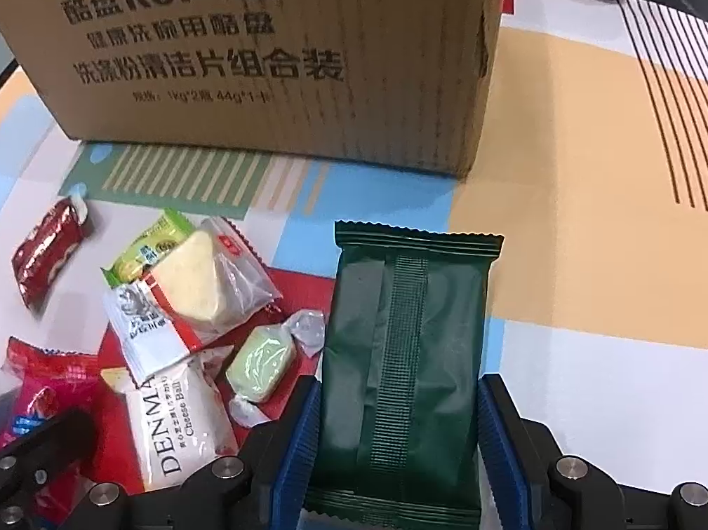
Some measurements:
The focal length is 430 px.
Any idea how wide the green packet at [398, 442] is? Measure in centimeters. About 4.2 centimeters.
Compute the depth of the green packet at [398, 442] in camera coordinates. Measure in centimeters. About 10.7 centimeters.
